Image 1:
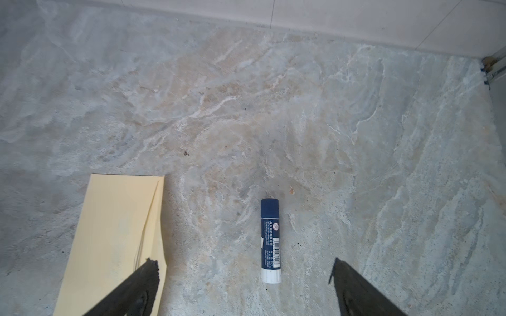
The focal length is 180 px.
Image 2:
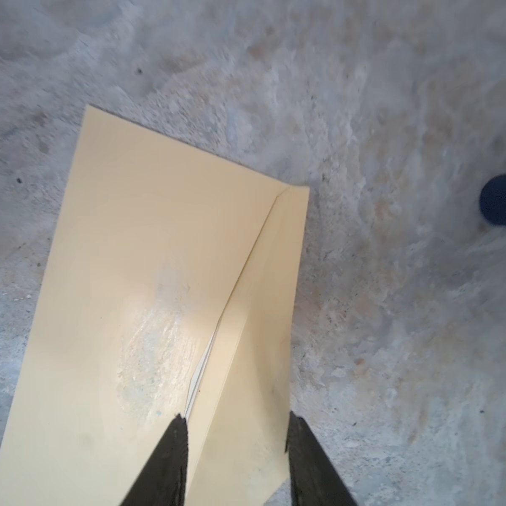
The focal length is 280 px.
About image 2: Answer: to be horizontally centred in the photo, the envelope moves right.
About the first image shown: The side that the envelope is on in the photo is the left.
